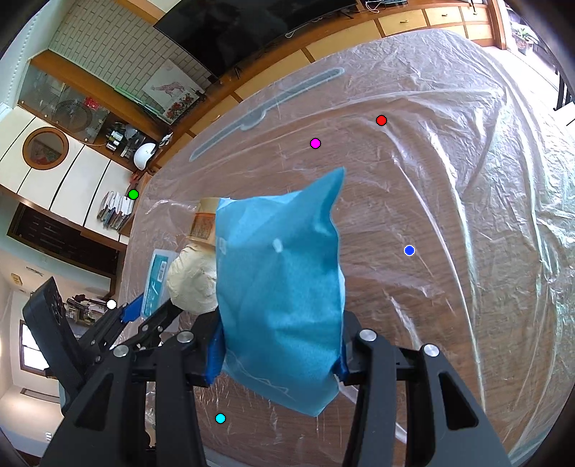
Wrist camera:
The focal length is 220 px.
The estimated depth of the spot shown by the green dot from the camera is 1.58 m.
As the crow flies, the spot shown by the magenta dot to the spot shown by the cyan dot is 0.26 m.
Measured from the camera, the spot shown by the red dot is 0.15 m away.
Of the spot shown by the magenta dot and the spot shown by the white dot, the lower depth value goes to the spot shown by the magenta dot.
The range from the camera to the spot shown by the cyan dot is 0.14 m.
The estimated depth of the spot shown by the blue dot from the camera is 0.11 m.
